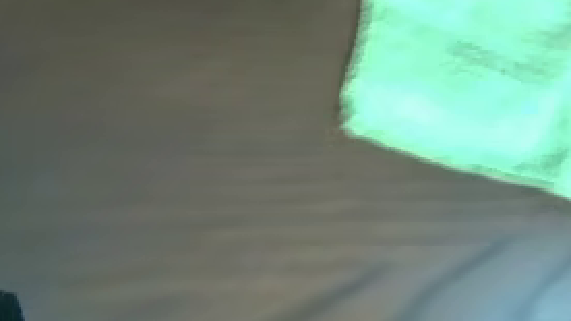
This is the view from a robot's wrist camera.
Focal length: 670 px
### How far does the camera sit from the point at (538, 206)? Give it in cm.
Somewhere near 37 cm.

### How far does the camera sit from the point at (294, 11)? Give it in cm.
Somewhere near 26 cm.

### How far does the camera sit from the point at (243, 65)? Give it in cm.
Somewhere near 25 cm.

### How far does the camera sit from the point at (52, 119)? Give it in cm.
Somewhere near 21 cm.

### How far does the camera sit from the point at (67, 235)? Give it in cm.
Somewhere near 22 cm.

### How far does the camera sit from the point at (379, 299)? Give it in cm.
Somewhere near 30 cm.

